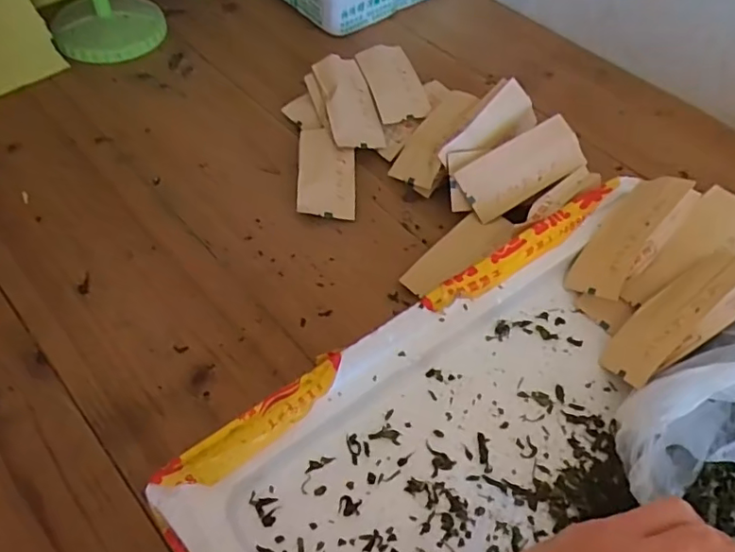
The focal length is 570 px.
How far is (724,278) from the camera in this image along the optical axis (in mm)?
374

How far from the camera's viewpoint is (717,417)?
33.3cm

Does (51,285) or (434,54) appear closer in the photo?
(51,285)

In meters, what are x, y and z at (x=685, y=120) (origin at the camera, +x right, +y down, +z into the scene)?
(0.341, -0.166, 0.620)

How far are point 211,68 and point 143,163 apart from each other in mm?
170

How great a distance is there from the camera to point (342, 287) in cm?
47.7

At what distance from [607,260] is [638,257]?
0.068ft

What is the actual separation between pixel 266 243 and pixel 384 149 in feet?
0.51

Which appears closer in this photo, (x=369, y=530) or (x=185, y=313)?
(x=369, y=530)

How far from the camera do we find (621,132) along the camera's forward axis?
609 millimetres

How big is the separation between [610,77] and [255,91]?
1.327 ft

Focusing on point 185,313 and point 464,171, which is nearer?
point 185,313

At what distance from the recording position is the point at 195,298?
1.549 ft

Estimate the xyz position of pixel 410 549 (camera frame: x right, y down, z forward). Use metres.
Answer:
(0.026, 0.167, 0.335)

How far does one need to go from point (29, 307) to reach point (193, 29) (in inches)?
16.42

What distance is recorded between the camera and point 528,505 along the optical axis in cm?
35.2

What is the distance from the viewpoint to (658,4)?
0.63 meters

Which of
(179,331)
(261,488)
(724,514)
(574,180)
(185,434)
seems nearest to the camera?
(724,514)

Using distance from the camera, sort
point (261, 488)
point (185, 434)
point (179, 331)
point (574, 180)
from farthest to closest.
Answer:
1. point (574, 180)
2. point (179, 331)
3. point (185, 434)
4. point (261, 488)

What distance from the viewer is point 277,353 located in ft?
1.45

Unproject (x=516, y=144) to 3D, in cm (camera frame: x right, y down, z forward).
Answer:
(13.2, -11.6, 51.1)

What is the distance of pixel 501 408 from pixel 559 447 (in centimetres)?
4.6

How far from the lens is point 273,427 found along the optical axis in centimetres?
34.3
